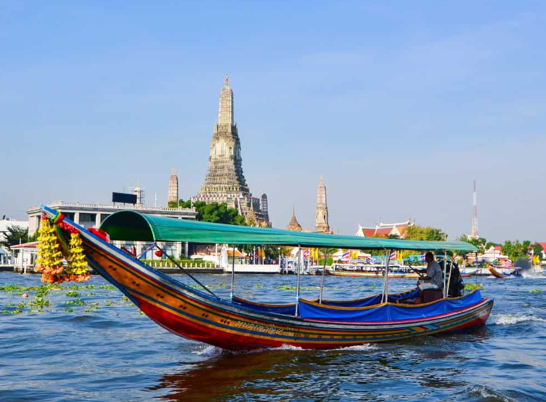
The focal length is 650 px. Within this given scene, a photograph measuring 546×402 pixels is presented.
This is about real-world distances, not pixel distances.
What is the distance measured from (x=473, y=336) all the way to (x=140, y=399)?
441 inches

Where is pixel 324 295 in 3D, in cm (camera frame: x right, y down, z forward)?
(265, 492, 3429)

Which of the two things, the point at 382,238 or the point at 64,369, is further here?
the point at 382,238

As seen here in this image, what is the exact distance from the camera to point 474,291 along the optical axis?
19559 mm

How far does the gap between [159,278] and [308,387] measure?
3.22 meters

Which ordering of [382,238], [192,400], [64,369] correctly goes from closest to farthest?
1. [192,400]
2. [64,369]
3. [382,238]

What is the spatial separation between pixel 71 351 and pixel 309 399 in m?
6.75

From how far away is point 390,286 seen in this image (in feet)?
159

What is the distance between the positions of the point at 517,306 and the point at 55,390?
937 inches

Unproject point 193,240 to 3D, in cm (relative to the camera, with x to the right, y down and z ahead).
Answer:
(-136, 68, 1106)

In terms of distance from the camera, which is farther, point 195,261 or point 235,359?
point 195,261

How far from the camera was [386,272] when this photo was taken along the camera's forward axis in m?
15.6

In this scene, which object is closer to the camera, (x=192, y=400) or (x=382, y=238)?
(x=192, y=400)

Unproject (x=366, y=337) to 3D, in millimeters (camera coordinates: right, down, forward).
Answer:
(2094, 3070, 14842)

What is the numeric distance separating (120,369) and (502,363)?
7991 mm

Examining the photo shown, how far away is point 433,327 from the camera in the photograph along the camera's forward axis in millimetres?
16773

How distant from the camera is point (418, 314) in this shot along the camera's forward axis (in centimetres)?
1624

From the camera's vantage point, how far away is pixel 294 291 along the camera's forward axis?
37.0 metres

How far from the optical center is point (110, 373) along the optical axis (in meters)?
12.3

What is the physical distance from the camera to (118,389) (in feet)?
36.1

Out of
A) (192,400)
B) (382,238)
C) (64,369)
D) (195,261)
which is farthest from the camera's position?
(195,261)

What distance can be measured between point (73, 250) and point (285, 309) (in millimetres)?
5641

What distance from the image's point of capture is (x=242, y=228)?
12.9 metres
